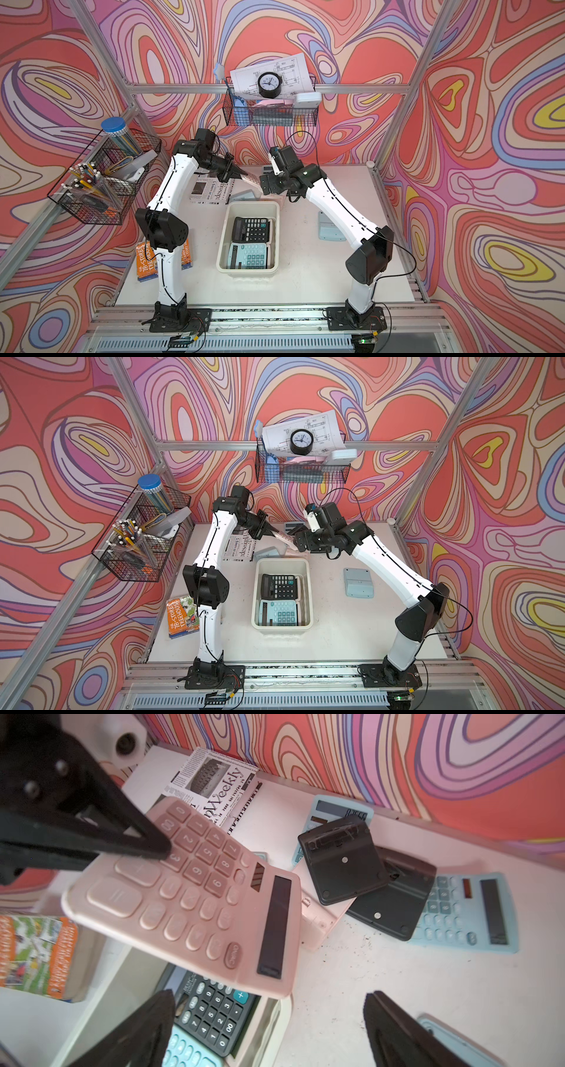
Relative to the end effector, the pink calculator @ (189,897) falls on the left.
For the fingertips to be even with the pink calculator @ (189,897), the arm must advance 6 centimeters.
